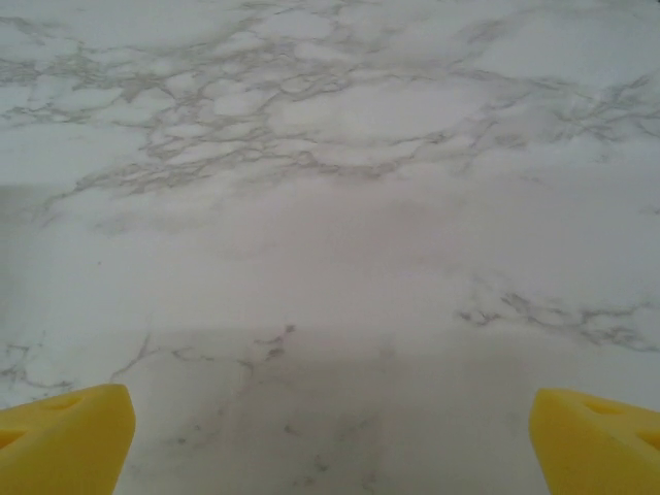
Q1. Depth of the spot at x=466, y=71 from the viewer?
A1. Around 25.4 cm.

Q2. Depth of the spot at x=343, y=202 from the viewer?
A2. Around 19.0 cm.

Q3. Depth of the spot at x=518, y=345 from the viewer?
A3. Around 14.7 cm.

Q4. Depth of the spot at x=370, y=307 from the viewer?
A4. Around 15.7 cm.

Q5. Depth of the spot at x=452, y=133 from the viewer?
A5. Around 21.8 cm.

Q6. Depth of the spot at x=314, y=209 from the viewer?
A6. Around 18.8 cm.

